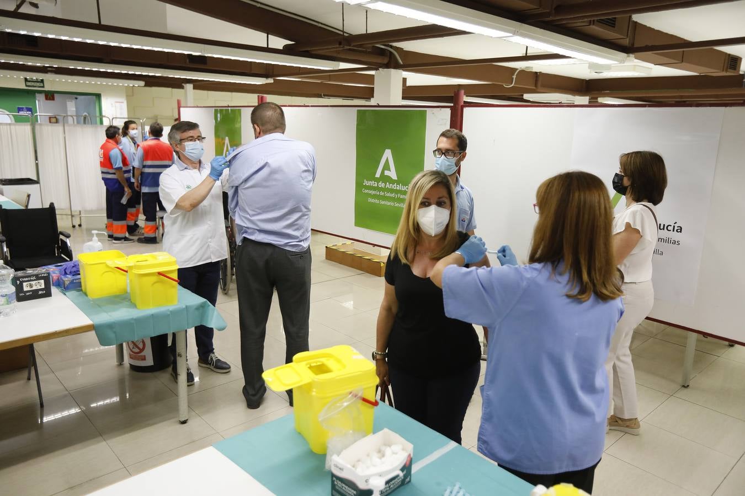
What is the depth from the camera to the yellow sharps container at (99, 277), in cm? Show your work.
Edge pixels: (80, 273), (126, 273)
True span parallel to the image plane ≈ 26.1 cm
Apparent span = 126 − 80 = 46 px
Focal length ≈ 510 px
Depth = focal length × true span ÷ apparent span = 510 × 26.1 ÷ 46 = 289.4 cm
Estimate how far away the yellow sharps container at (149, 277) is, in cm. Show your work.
Edge pixels: (152, 252), (152, 308)
True span parallel to the image plane ≈ 29.6 cm
Apparent span = 308 − 252 = 56 px
Depth = focal length × true span ÷ apparent span = 510 × 29.6 ÷ 56 = 269.6 cm
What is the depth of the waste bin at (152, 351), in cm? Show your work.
Edge pixels: (127, 353), (171, 353)
True span parallel to the image plane ≈ 31.2 cm
Apparent span = 171 − 127 = 44 px
Depth = focal length × true span ÷ apparent span = 510 × 31.2 ÷ 44 = 361.6 cm
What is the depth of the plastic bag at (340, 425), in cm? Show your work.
Edge pixels: (330, 401), (330, 469)
True span parallel to the image plane ≈ 19.4 cm
Apparent span = 469 − 401 = 68 px
Depth = focal length × true span ÷ apparent span = 510 × 19.4 ÷ 68 = 145.5 cm
